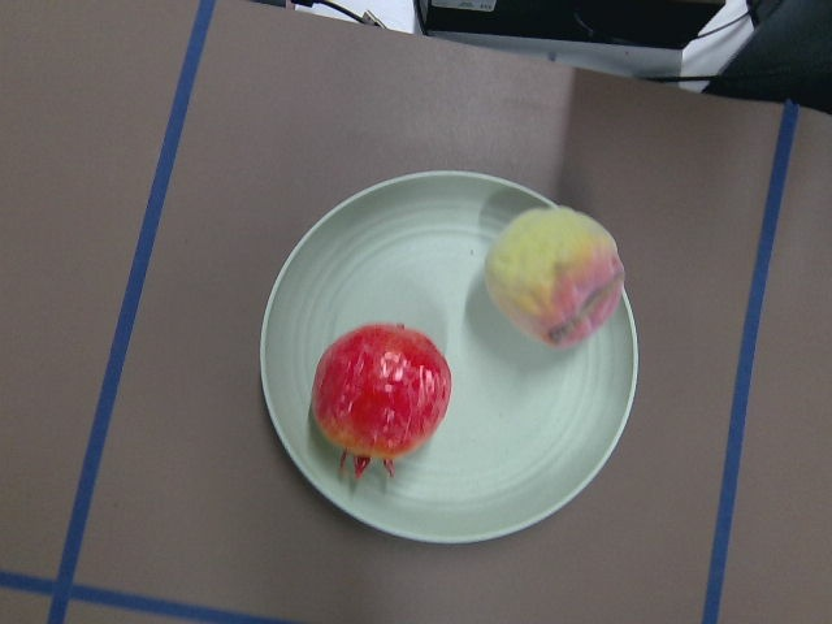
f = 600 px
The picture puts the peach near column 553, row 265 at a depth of 33.6 centimeters.
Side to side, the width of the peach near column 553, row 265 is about 8.1 centimeters.
